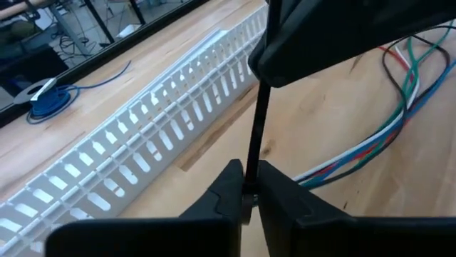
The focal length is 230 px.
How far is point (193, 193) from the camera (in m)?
0.190
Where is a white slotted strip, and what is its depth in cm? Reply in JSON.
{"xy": [89, 185], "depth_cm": 16.6}
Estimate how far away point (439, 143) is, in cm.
16.6
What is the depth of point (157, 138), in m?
0.198
